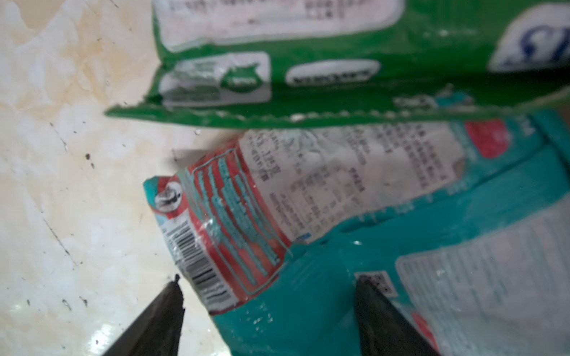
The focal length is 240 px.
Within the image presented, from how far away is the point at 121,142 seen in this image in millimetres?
119

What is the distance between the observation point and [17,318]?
0.157m

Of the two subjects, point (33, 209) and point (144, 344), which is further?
point (33, 209)

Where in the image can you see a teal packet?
(324, 305)

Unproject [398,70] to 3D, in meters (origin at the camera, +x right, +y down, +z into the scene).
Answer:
(0.027, -0.024, 0.058)

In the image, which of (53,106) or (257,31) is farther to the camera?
(53,106)

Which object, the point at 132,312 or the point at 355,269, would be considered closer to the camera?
the point at 355,269

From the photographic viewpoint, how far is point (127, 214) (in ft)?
0.418

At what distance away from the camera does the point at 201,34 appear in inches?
2.20

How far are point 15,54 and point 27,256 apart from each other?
0.113 metres

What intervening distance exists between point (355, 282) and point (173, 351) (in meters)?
0.067

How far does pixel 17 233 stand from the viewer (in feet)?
0.465

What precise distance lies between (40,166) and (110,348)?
0.123 meters

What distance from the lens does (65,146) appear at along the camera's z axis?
0.124 meters

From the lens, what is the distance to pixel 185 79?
5.8 cm

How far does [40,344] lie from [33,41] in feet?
0.585

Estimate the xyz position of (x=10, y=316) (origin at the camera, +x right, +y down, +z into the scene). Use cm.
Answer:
(-18.4, 8.7, 15.7)

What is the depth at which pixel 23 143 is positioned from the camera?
0.127 m
